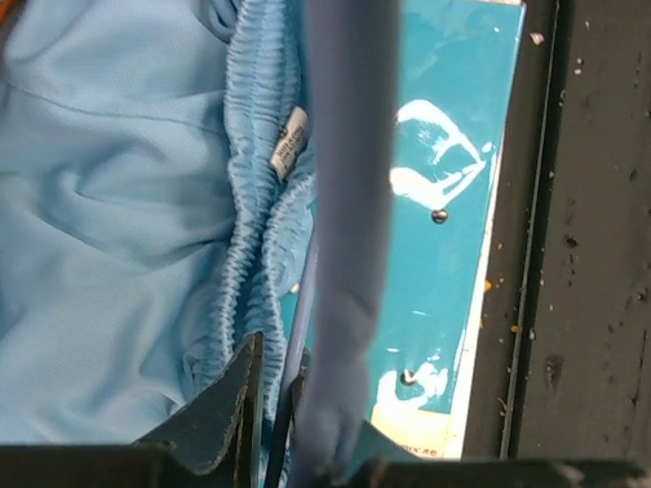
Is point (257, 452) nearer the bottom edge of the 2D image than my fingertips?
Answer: Yes.
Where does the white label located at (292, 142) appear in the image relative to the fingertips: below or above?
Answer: The white label located at (292, 142) appears above the fingertips in the image.
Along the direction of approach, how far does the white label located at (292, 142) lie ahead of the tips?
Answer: Looks like 0.11 m.
